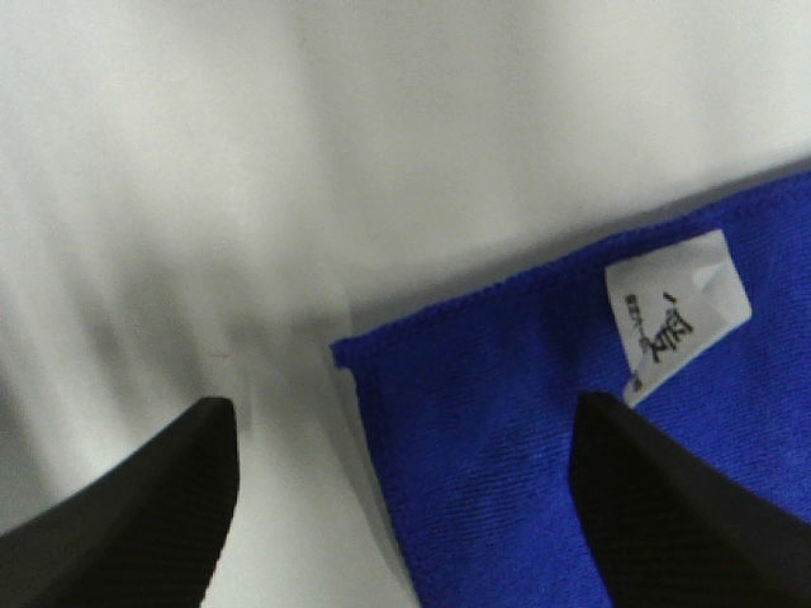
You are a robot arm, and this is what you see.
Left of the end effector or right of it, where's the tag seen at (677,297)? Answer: Right
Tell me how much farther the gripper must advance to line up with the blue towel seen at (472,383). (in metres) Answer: Approx. 0.018 m
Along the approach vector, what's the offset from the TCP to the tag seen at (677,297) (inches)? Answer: Approx. 0.3 in
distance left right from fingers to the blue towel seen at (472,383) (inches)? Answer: 0.6 in to the right
